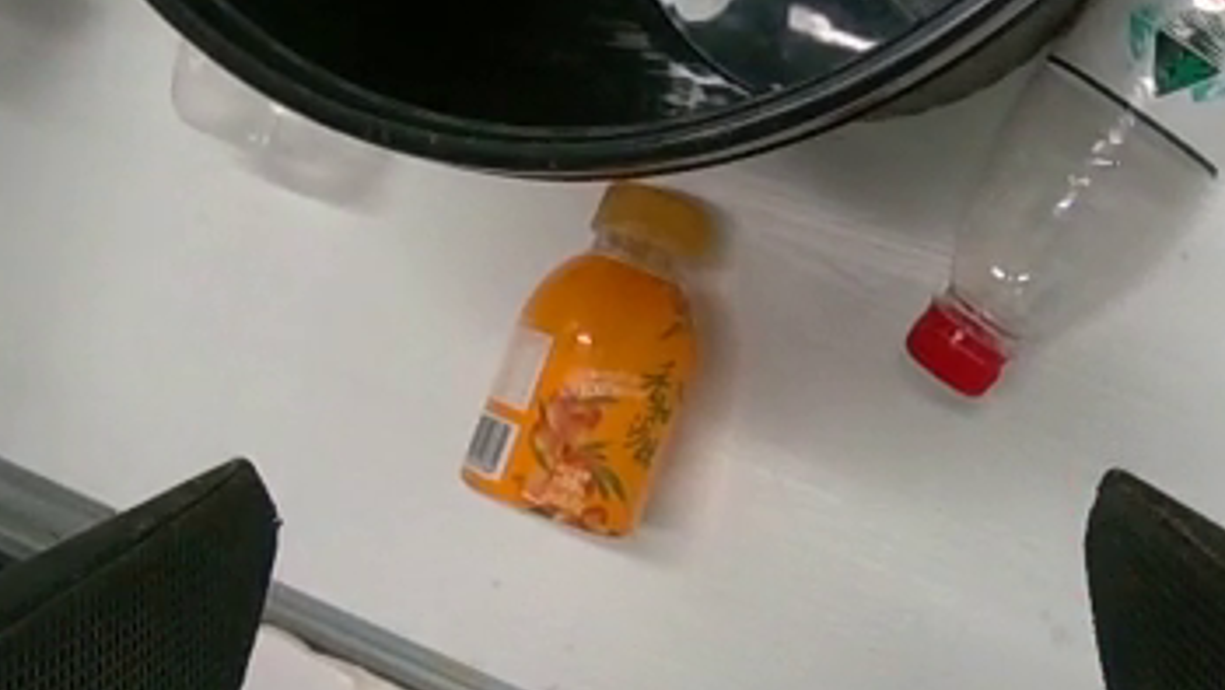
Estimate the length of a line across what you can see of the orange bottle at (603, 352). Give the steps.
Physical size ≈ 6.0 cm
Endpoints: (522, 322), (689, 385)
Size in pixels = √((689 − 522)² + (385 − 322)²) = 178 px
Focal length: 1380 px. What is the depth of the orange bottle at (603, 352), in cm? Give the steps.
Distance = focal length × physical size ÷ size in pixels = 1380 × 6.0 ÷ 178 = 46.5 cm
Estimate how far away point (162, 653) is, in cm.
12.2
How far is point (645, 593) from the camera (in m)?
0.52
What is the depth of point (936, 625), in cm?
49.0
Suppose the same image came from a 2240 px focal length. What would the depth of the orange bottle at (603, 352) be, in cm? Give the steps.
Distance = focal length × physical size ÷ size in pixels = 2240 × 6.0 ÷ 178 = 75.5 cm
